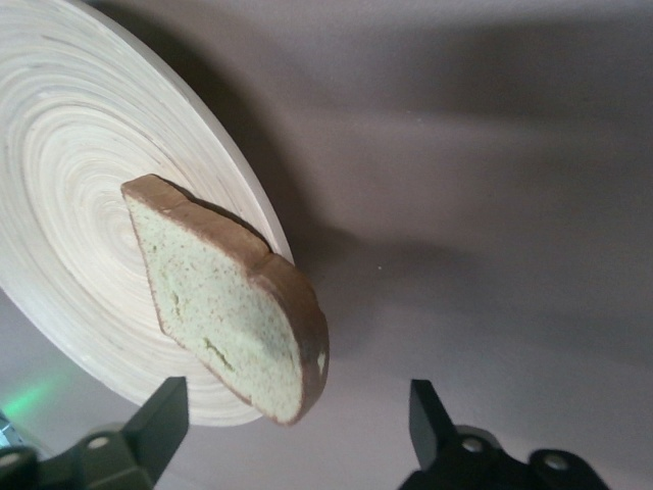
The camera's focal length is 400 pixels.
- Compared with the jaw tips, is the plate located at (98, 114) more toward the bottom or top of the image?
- Top.
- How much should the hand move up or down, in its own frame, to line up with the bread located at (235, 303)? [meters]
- 0.028m up.
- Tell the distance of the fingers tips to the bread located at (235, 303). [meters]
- 0.056m.
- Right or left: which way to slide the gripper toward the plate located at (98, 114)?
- Left.
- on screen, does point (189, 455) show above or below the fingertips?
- Below.
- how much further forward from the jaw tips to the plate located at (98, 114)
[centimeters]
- 7.6cm.
